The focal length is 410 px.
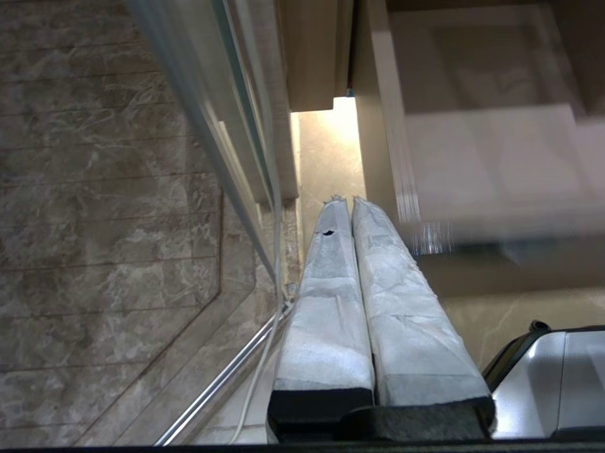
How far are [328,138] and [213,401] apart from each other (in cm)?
14.5

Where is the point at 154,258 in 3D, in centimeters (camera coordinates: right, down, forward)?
(-7.5, 1.7, 21.1)

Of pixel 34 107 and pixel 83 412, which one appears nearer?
pixel 83 412

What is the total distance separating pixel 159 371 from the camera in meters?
0.193

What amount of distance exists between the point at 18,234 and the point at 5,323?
4.5cm

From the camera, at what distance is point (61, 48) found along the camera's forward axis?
253mm

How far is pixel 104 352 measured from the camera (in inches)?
7.72

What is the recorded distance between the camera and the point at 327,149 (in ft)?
0.743

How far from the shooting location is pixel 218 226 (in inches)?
8.49

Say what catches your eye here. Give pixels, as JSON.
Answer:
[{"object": "drawer", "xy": [477, 164]}]

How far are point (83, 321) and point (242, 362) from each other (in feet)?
0.264

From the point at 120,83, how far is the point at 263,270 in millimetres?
142

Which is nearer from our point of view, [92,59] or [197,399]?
[197,399]

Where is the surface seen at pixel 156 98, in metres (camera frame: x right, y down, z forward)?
(-0.084, -0.074, 0.241)

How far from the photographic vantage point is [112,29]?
0.843 feet

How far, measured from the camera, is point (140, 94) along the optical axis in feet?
0.795

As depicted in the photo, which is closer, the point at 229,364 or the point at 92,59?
the point at 229,364

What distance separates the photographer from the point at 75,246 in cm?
21.3
